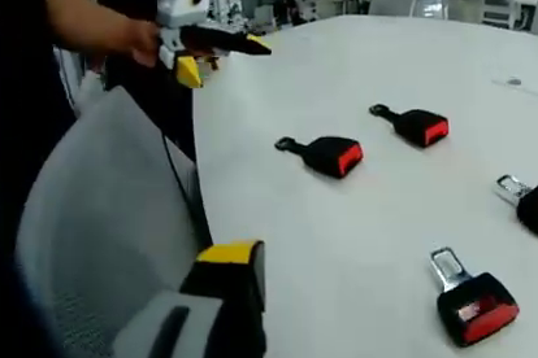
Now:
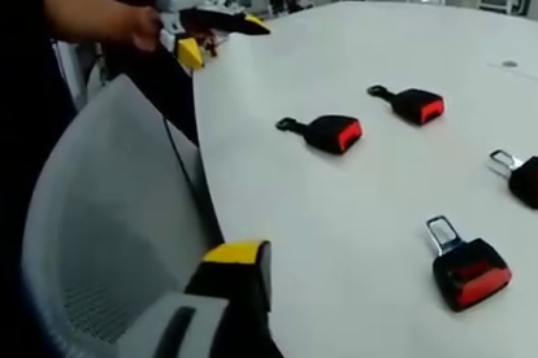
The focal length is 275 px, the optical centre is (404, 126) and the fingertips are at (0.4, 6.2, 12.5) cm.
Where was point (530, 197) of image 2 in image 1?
out of view
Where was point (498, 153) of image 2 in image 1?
[505, 179]
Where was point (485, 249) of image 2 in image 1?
[493, 284]
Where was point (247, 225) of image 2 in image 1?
[243, 234]
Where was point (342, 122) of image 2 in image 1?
[342, 144]
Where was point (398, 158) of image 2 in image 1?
[400, 183]
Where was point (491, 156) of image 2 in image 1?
[498, 181]
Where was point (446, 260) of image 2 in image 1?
[451, 295]
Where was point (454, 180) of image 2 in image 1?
[459, 208]
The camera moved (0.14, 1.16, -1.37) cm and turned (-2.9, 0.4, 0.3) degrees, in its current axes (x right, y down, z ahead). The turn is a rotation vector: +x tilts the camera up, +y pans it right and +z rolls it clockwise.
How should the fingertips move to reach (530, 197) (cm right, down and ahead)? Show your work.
Match in image 1: out of view, so can't triangulate
Depth ~ 24.7 cm
Right of the camera ~ 12.6 cm
Down from the camera ~ 7.1 cm
Offset = (right, down, depth) - fingertips = (12.6, 7.1, 24.7) - (0.4, 6.2, 12.5) = (12.2, 0.9, 12.2) cm
Between the fingers? no
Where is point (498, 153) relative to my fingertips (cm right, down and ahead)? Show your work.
Match in image 1: (505, 179)
Lens distortion: too large to triangulate
Depth ~ 31.1 cm
Right of the camera ~ 11.1 cm
Down from the camera ~ 3.2 cm
Offset = (right, down, depth) - fingertips = (11.1, 3.2, 31.1) - (0.4, 6.2, 12.5) = (10.7, -3.0, 18.6) cm
Between the fingers? no
